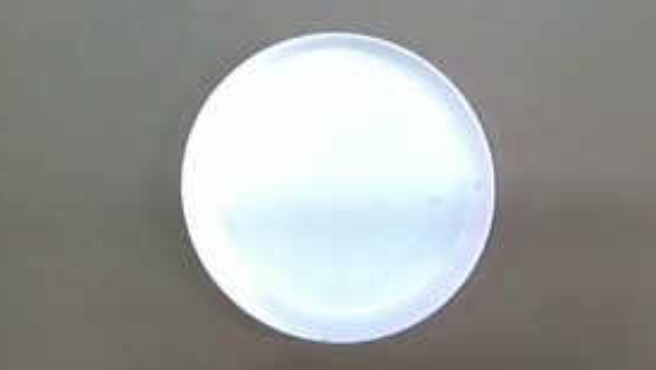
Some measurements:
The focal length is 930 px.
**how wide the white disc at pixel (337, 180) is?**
0.184 metres

